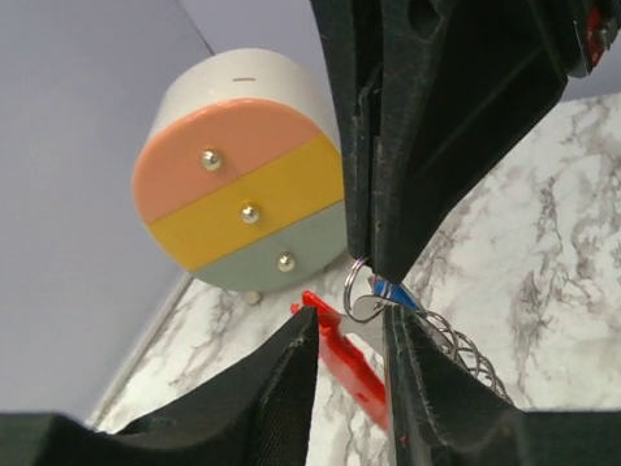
The spot at pixel (x=408, y=38): less than 30 cm from camera? -> Yes.
Would the spot at pixel (x=544, y=233) be more than 40 cm from the camera in this shot? -> Yes.
Distance between the spot at pixel (x=201, y=180) and the spot at pixel (x=369, y=125) please
Answer in centimeters. A rough figure will do. -> Straight line: 47 cm.
How far back from the lens is the spot at pixel (x=201, y=180) in centimeters? A rough figure will do. -> The camera is 61 cm from the spot at pixel (x=201, y=180).
how far the spot at pixel (x=408, y=38) from the spot at pixel (x=356, y=197)
Answer in centimeters. A rough figure will do. -> The distance is about 5 cm.
Find the distance between the spot at pixel (x=356, y=197) and the camera. Answer in centimeters. A rough figure will do. -> Depth: 16 cm.
